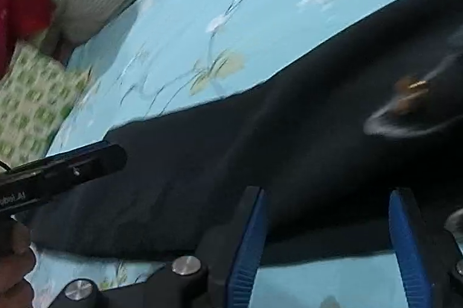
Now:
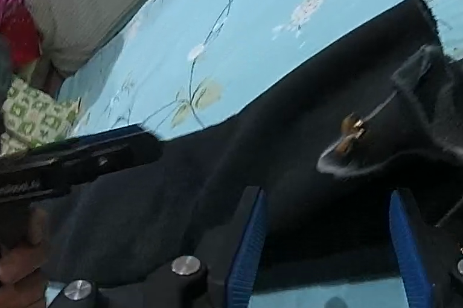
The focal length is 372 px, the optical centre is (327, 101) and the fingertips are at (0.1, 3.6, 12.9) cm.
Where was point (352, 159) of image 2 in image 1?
[409, 120]
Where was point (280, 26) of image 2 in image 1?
[306, 0]
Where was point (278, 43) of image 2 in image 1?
[304, 16]
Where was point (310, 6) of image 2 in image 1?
out of view
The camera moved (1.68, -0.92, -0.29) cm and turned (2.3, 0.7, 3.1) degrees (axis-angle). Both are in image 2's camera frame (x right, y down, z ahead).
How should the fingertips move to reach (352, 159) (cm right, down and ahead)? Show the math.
Match in image 1: (409, 120)
Lens distortion: small
Without the rotation = (409, 120) rotated by (-2.3, -0.7, -3.1) degrees = (406, 131)
Shift in x = 406 - 352 = 54 px
Pixels from centre = 406 - 327 = 79 px
Depth = (focal length · move right - pixels from centre · move ahead) / shift = (372 · 1.68 - 79 · (-0.29)) / 54 = (624.96 - (-22.91)) / 54 = 647.87 / 54 = 12.0 cm
Right of the camera = (x - centre x) · depth / focal length = (352 - 327) · 12.0 / 372 = 0.8 cm
Down from the camera = (y - centre y) · depth / focal length = (159 - 101) · 12.0 / 372 = 1.9 cm
From the fingertips = (right, down, depth) - fingertips = (0.8, 1.9, 12.0) - (0.1, 3.6, 12.9) = (0.7, -1.7, -0.9) cm
Between the fingers? no
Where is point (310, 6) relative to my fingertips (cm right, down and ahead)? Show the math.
Match in image 1: out of view, so can't triangulate
Estimated depth ≈ 33.4 cm
Right of the camera ≈ -1.6 cm
Down from the camera ≈ -8.7 cm
From the fingertips = (right, down, depth) - fingertips = (-1.6, -8.7, 33.4) - (0.1, 3.6, 12.9) = (-1.7, -12.3, 20.5) cm
Between the fingers? no
